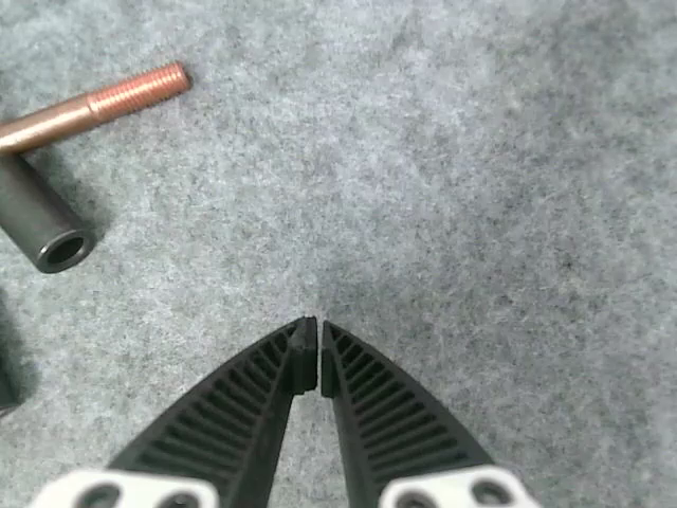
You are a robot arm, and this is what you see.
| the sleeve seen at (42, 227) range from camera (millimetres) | 134 |
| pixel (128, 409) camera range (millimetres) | 142 |
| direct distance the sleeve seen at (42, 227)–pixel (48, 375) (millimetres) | 46 |
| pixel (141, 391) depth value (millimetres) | 142 |
